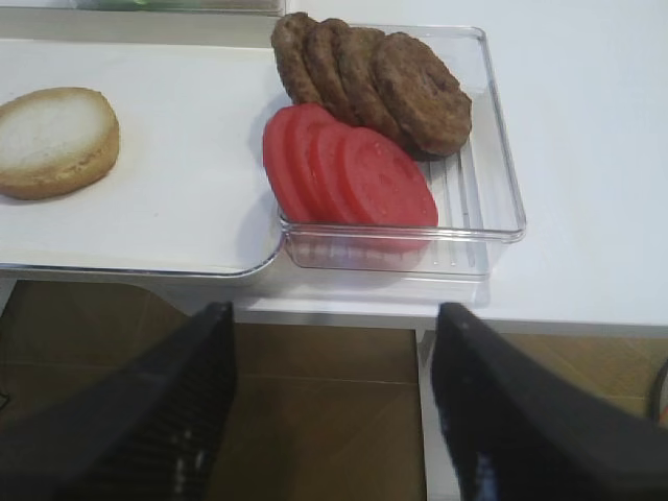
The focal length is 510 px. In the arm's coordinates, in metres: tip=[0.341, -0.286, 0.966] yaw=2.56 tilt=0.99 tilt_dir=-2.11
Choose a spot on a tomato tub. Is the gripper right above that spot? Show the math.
Tomato tub: pixel (491, 157)
Spot straight below the gripper: (349, 466)
Offset right in the image ≈ 0.104 m
Offset up in the image ≈ 0.206 m
Image right, in the arm's axes = (cos(yaw), sin(yaw)) = (cos(2.56), sin(2.56)) = (-0.836, 0.549)
Image up, in the arm's axes = (-sin(yaw), cos(yaw)) = (-0.549, -0.836)
Move = offset right × image right + offset up × image up = 0.104 × (-0.836, 0.549) + 0.206 × (-0.549, -0.836) = (-0.200, -0.115) m
Target = tip + move = (0.341, -0.286) + (-0.200, -0.115) = (0.141, -0.401) m
Distance to move = √((-0.200)² + (-0.115)²) = 0.231 m
Lined up (within 0.02 m)? 0.231 ≥ 0.02, so no
